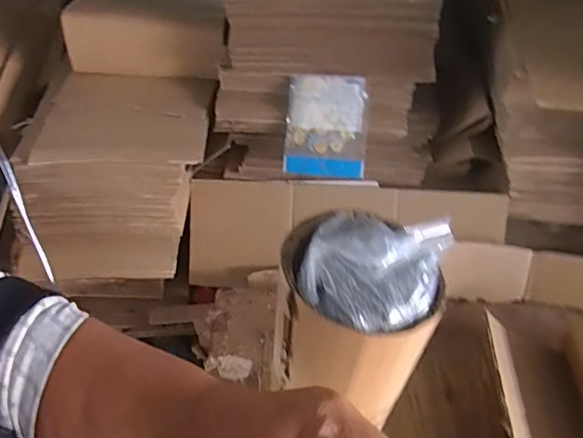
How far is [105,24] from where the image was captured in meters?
0.872

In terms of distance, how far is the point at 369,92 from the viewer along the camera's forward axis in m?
0.826

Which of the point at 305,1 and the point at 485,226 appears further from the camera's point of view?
the point at 485,226

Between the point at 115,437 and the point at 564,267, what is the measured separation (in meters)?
0.837

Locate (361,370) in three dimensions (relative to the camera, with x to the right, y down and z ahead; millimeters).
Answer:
(52, 113, 370)

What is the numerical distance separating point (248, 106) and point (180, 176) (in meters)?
0.171

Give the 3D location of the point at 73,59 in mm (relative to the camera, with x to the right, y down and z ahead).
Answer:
(-389, -284, 886)

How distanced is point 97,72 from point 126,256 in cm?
34.4

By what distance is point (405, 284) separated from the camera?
0.361m

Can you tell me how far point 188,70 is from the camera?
94.6cm

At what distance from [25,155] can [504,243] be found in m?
0.839

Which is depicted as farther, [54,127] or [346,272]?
[54,127]

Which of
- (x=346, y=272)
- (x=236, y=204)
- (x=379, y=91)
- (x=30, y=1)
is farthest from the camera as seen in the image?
(x=30, y=1)

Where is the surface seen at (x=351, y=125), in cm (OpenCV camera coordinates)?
(10.2, -15.9, 84.3)

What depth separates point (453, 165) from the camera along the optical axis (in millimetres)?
904

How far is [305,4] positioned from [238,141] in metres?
0.266

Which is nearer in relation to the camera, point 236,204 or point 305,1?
point 305,1

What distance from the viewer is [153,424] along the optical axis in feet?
0.854

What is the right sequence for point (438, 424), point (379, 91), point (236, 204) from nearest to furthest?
point (438, 424)
point (379, 91)
point (236, 204)

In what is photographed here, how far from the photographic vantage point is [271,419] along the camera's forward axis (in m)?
0.240

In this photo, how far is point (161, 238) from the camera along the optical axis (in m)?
0.865

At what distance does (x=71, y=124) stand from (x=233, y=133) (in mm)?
275

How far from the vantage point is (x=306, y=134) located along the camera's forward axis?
85.7 centimetres
